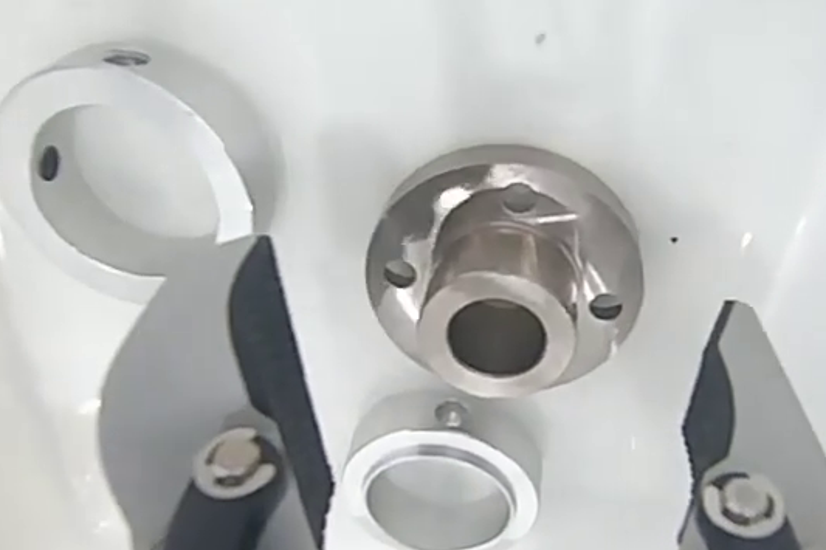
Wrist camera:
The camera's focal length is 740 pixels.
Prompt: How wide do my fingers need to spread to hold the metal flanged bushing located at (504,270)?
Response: I'd put it at 5.2 cm.

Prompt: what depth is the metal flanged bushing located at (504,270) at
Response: Somewhere near 12.9 cm.

